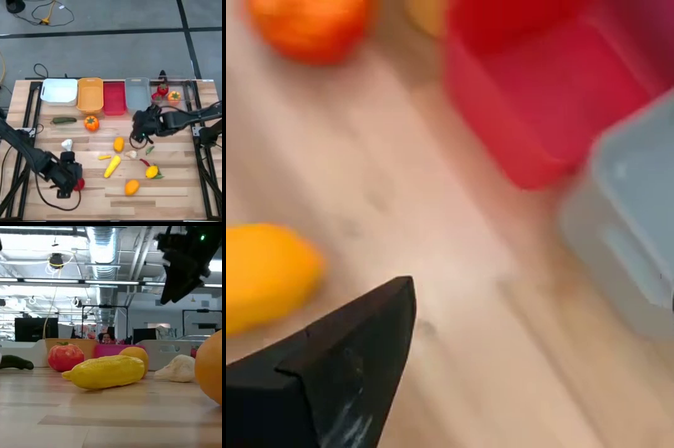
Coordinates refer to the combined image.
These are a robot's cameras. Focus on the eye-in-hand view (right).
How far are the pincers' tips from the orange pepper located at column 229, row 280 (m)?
0.155 m
